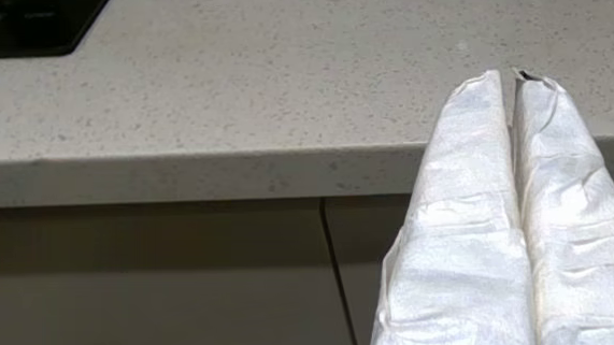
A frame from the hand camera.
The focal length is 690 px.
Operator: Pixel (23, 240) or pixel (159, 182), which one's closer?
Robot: Pixel (159, 182) sits closer.
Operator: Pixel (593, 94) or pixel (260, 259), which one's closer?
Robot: Pixel (593, 94) sits closer.
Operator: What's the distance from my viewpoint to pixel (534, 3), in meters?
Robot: I'd estimate 0.437 m.
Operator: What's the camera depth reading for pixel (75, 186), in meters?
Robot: Looks like 0.422 m.
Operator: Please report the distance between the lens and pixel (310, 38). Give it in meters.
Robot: The camera is 0.454 m from pixel (310, 38).
